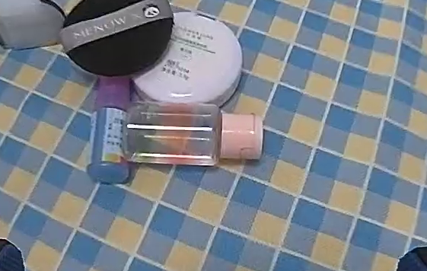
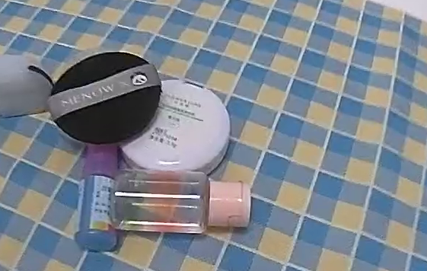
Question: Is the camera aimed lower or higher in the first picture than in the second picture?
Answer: lower

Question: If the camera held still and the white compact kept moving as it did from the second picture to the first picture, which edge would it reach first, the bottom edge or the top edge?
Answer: the top edge

